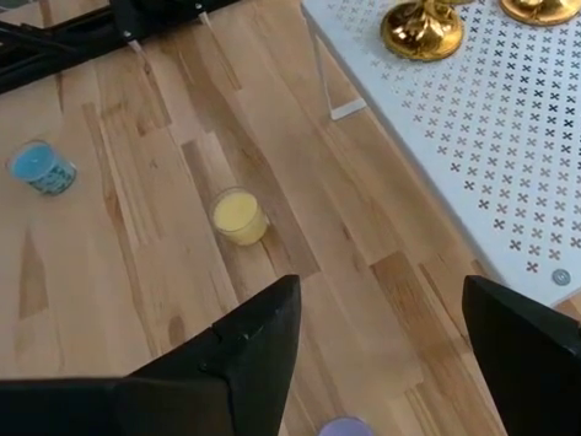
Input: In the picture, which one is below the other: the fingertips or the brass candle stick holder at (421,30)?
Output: The fingertips.
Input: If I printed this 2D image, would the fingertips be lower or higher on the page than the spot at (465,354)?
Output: Higher.
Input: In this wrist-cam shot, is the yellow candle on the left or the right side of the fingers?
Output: Left.
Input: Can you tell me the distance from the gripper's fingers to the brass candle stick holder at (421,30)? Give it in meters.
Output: 0.266 metres.
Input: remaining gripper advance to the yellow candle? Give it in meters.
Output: 0.277 metres.
